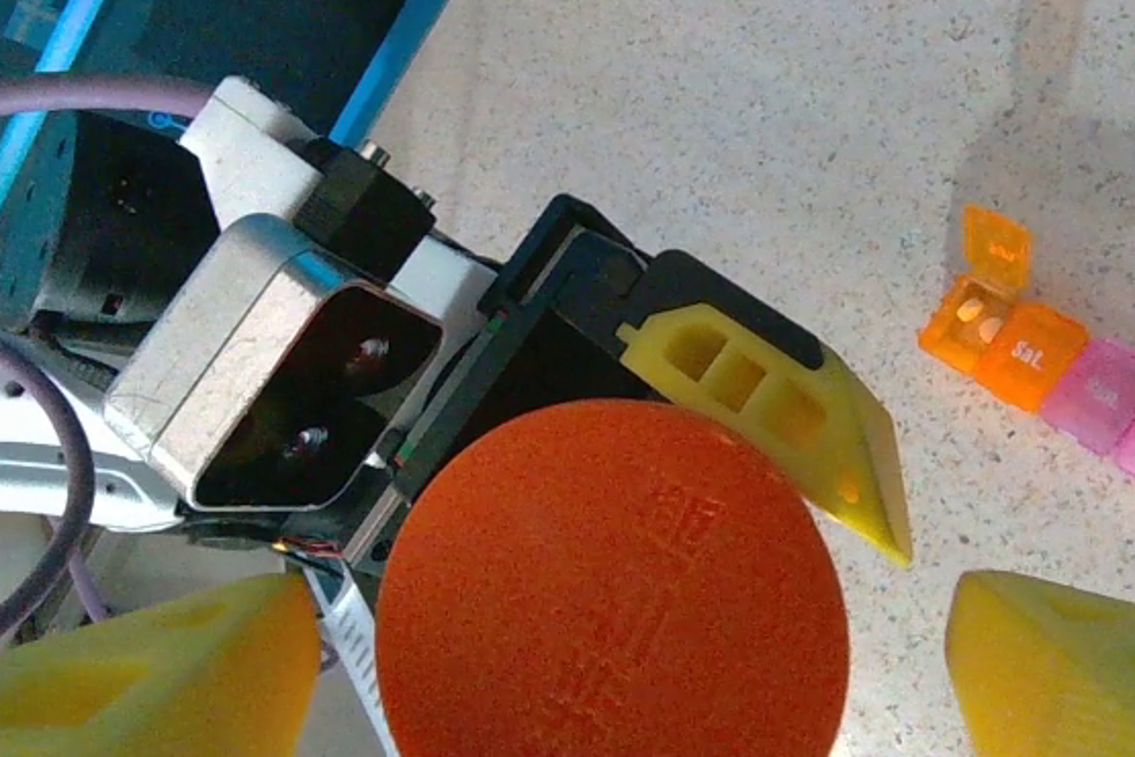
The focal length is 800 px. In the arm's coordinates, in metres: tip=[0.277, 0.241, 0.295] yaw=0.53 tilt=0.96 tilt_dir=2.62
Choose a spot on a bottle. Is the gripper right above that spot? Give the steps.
Bottle: at (612, 602)
Where the gripper would land: (630, 612)
Gap right in the image ≈ 0.005 m, ignoring height (the point only appears left of the landing spot because of the viewpoint)
Gap up in the image ≈ 0.001 m
Image right, in the arm's axes = (cos(yaw), sin(yaw)) = (cos(0.53), sin(0.53)) = (0.863, 0.506)
Image up, in the arm's axes = (-sin(yaw), cos(yaw)) = (-0.506, 0.863)
Move = gap right · image right + gap up · image up = 0.005 · (0.863, 0.506) + 0.001 · (-0.506, 0.863) = (0.004, 0.003) m
Target = tip + move = (0.277, 0.241) + (0.004, 0.003) = (0.281, 0.244) m
Distance to move = √(0.004² + 0.003²) = 0.005 m
Lined up (within 0.02 m)? 0.005 < 0.02, so yes
